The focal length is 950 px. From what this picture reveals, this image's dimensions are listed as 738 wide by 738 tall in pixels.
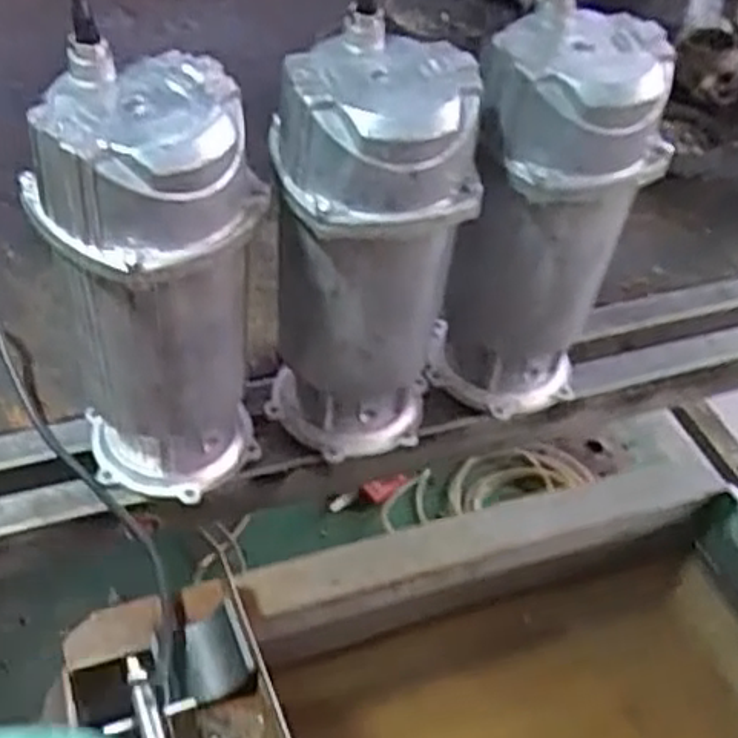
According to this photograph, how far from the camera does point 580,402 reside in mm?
861

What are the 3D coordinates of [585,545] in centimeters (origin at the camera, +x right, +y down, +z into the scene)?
(17.8, 14.6, 76.8)

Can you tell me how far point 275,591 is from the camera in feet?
2.220

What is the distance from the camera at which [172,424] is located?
0.673 meters

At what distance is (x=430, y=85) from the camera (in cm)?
61.5

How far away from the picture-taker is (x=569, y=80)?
24.80 inches

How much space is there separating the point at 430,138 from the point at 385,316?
0.453 feet

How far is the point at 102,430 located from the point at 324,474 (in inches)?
7.26

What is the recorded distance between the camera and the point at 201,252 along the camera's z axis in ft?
1.893

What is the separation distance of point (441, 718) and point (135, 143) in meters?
0.514

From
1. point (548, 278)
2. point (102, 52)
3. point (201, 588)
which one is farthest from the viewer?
point (548, 278)

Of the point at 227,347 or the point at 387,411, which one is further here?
the point at 387,411

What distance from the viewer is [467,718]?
2.547 feet

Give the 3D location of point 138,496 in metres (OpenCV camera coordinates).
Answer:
(-0.180, 0.100, 0.728)

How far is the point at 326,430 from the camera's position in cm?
78.2

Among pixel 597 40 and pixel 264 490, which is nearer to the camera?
pixel 597 40

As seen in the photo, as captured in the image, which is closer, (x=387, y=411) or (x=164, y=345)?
(x=164, y=345)

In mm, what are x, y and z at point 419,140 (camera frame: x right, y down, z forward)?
(30, -133, 588)

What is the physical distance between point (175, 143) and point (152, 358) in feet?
0.485

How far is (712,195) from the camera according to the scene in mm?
1108

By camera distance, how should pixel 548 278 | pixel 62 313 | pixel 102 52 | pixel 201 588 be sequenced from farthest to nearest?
pixel 62 313, pixel 548 278, pixel 201 588, pixel 102 52

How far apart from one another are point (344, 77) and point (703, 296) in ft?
1.669

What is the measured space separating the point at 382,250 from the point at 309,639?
29.3 cm
